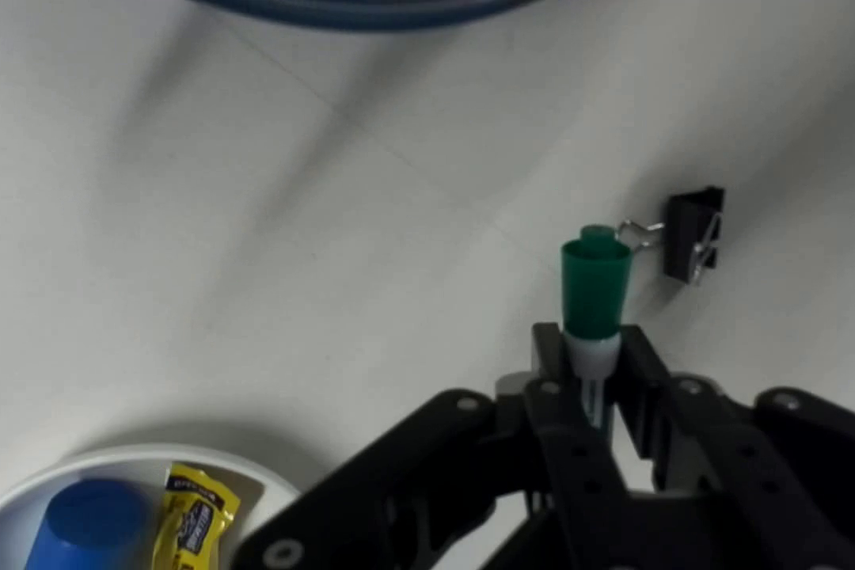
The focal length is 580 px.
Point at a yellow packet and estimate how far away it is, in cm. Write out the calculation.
Pixel: (199, 501)
Opposite edges: (161, 515), (226, 528)
Size in the image = √((226 - 161)² + (528 - 515)²) = 66 px
Physical size ≈ 2.3 cm
Distance = focal length · physical size / size in the image = 580 · 2.3 / 66 = 20.2 cm
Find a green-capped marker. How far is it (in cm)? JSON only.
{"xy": [596, 256], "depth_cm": 15.1}
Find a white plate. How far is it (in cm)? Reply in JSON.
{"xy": [135, 464], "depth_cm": 20.5}
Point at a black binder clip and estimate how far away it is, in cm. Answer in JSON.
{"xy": [688, 230], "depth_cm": 20.7}
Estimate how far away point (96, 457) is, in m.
0.199
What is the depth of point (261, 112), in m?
0.167
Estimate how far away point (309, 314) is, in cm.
20.2
